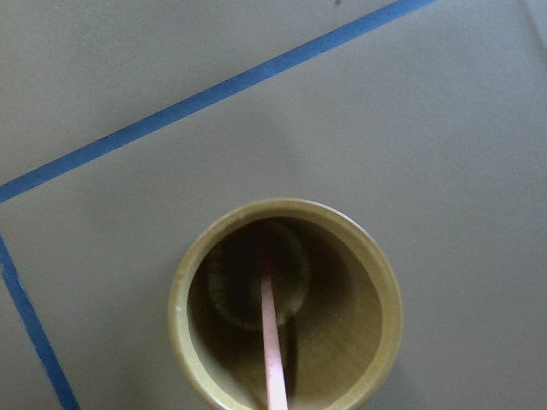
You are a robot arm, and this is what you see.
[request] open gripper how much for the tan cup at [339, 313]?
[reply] Something like 8.2 cm.
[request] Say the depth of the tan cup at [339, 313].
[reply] I'd estimate 22.0 cm.
